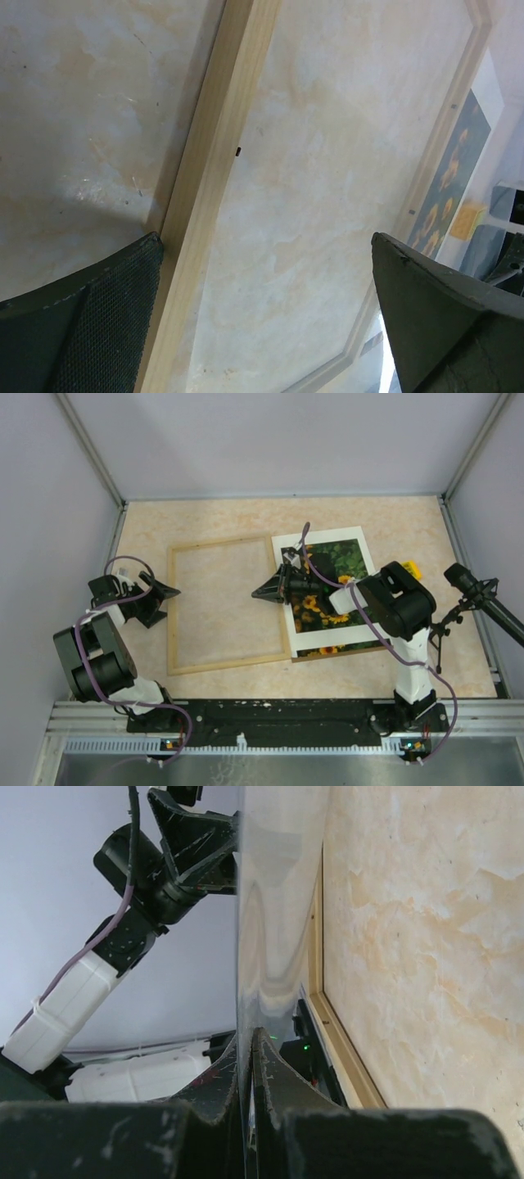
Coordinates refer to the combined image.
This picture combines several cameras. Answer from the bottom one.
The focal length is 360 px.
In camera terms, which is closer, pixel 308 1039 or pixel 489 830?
pixel 489 830

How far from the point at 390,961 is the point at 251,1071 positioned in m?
0.161

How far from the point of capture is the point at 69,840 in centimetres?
55.9

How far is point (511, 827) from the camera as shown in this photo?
0.120 meters

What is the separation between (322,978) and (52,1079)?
383mm

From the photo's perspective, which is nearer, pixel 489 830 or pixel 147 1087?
pixel 489 830

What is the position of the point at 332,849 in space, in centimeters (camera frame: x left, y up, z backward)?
(-6.3, 11.7, -31.2)

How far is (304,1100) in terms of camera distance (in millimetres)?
77

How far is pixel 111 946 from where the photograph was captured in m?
0.428

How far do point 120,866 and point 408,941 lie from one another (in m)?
0.345

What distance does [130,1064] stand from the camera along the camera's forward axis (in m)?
0.492

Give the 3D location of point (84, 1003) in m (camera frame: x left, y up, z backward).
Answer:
(0.227, -0.027, -0.451)

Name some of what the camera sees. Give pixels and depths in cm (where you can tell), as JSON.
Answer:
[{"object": "frame rail", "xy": [340, 1031], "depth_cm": 36.2}, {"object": "clear sheet", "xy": [266, 908]}]

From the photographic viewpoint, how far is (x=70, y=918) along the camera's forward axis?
0.639m

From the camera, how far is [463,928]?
154 mm

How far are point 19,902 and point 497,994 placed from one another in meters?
0.707

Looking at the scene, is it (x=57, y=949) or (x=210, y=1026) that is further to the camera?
(x=210, y=1026)

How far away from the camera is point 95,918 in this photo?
646 mm
